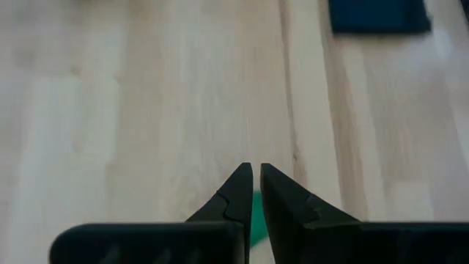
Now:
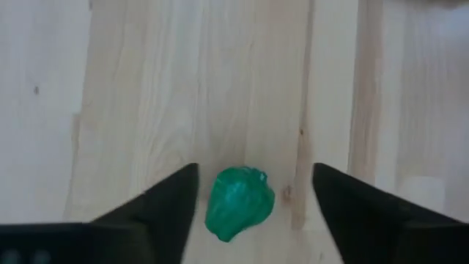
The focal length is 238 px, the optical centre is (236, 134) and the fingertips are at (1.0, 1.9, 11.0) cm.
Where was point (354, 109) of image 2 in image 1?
[335, 133]
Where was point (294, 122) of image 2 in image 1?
[287, 150]
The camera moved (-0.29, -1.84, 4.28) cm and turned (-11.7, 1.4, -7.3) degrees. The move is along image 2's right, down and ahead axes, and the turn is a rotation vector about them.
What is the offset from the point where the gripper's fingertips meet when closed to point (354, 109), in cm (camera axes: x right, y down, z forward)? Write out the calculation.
Match in image 1: (335, 133)
Lens distortion: small
With the camera's turn undone = (335, 133) rotated by (11.7, -1.4, 7.3) degrees = (332, 97)
Shift in x = 332 - 354 = -22 px
Pixels from centre = 332 - 236 = 96 px
Depth = (focal length * move right - pixels from centre * move ahead) / shift = (238 * (-0.29) - 96 * 4.28) / (-22) = (-69.02 - 410.88) / (-22) = -479.9 / (-22) = 21.8 cm
Right of the camera = (x - centre x) * depth / focal length = (354 - 236) * 21.8 / 238 = 10.8 cm
Down from the camera = (y - centre y) * depth / focal length = (109 - 134) * 21.8 / 238 = -2.3 cm
From the fingertips = (right, down, depth) - fingertips = (10.8, -2.3, 21.8) - (1.0, 1.9, 11.0) = (9.8, -4.2, 10.8) cm
Between the fingers? no
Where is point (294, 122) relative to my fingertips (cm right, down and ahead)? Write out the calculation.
Match in image 1: (287, 150)
Lens distortion: small
With the camera's turn undone = (287, 150) rotated by (11.7, -1.4, 7.3) degrees = (282, 107)
Shift in y = 107 - 122 = -15 px
Pixels from centre = 107 - 134 = -27 px
Depth = (focal length * move down - pixels from centre * move ahead) / shift = (238 * (-1.84) - (-27) * 4.28) / (-15) = (-437.92 - (-115.56)) / (-15) = -322.36 / (-15) = 21.5 cm
Right of the camera = (x - centre x) * depth / focal length = (294 - 236) * 21.5 / 238 = 5.2 cm
Down from the camera = (y - centre y) * depth / focal length = (122 - 134) * 21.5 / 238 = -1.1 cm
From the fingertips = (right, down, depth) - fingertips = (5.2, -1.1, 21.5) - (1.0, 1.9, 11.0) = (4.2, -3.0, 10.5) cm
Between the fingers? no
